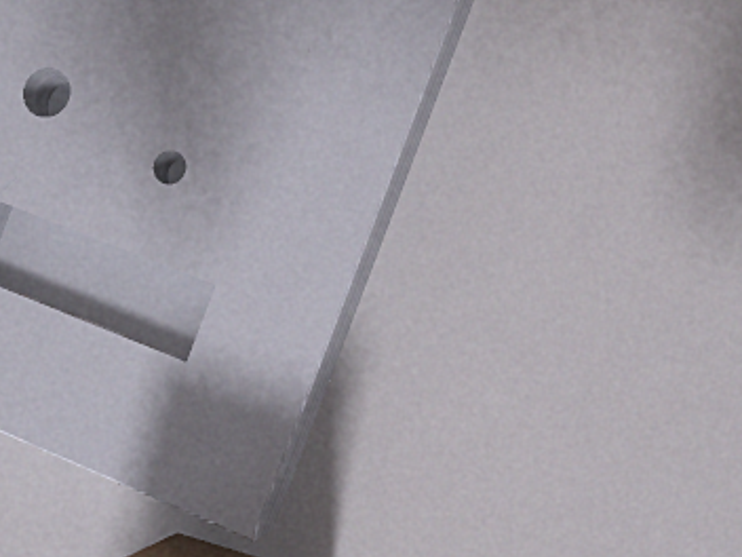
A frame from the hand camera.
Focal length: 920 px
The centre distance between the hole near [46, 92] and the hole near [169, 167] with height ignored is 3 centimeters.
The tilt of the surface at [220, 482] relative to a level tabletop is 0 degrees.
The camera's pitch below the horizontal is 79 degrees.
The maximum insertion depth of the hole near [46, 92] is 1 centimeter.
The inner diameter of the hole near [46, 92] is 1 centimeter.
